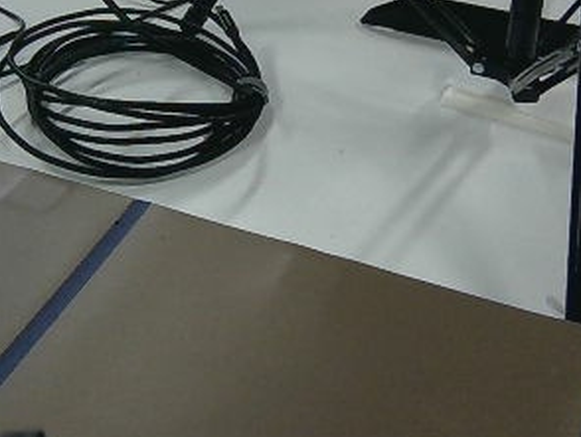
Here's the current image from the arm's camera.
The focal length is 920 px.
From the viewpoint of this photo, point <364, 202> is 62.2cm away.
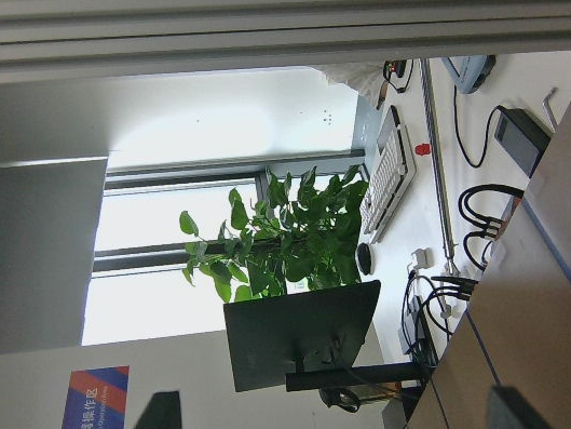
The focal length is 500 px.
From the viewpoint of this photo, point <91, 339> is 302.4cm away.
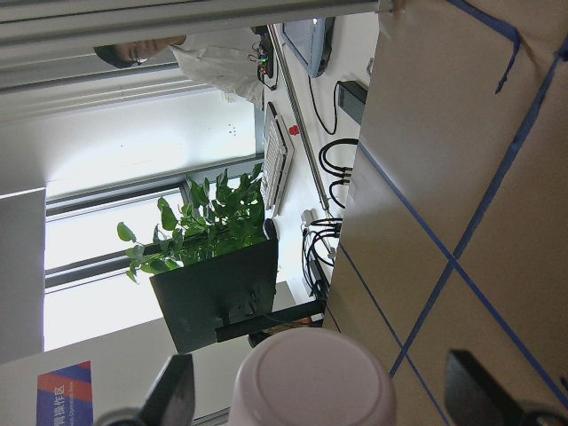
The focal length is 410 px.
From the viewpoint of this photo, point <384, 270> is 65.4cm away.
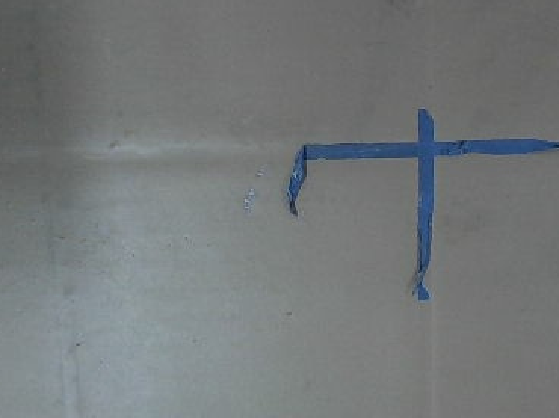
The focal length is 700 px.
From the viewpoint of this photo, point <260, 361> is 48.7cm away.
